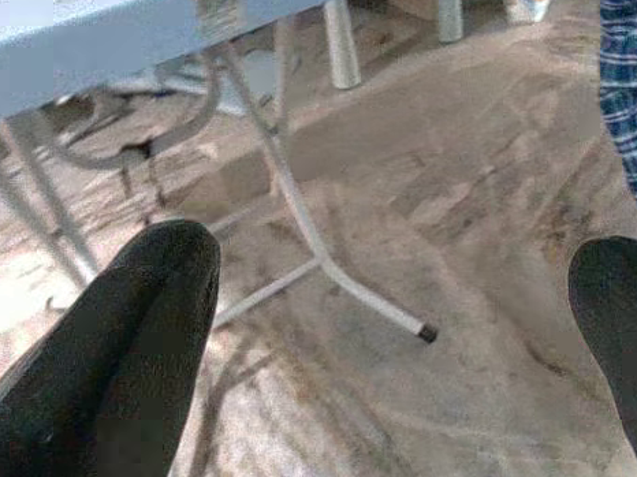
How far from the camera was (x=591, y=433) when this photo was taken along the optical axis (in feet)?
2.67

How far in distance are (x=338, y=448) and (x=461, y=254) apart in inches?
17.41

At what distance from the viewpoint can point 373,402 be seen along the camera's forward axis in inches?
35.62

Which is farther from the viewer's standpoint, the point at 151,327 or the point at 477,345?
the point at 477,345

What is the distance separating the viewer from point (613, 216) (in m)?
1.10

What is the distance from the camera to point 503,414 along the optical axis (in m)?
0.85

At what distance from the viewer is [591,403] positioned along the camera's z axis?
2.763 ft

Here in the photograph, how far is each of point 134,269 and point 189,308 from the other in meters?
0.01

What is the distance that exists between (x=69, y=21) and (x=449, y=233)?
0.91 metres

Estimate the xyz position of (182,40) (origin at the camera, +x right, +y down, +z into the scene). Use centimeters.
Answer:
(-8.5, -12.5, 35.5)

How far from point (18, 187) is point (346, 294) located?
0.58 meters

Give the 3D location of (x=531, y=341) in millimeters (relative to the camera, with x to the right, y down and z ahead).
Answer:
(361, 174, 929)

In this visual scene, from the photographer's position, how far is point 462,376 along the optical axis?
2.981 ft

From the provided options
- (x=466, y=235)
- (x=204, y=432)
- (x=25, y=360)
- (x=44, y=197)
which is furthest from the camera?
(x=466, y=235)

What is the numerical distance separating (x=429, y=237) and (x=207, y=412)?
0.54 metres

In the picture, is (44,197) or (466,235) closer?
(44,197)

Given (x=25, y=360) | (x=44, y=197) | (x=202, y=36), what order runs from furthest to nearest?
(x=44, y=197) → (x=202, y=36) → (x=25, y=360)

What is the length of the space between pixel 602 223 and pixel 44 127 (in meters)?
1.00

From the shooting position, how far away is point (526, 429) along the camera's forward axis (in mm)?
834

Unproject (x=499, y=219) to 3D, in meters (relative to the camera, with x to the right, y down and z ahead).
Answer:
(0.378, -0.041, 1.140)

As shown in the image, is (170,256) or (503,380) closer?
(170,256)

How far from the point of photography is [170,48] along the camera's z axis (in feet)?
1.16

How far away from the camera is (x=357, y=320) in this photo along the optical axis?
3.348ft
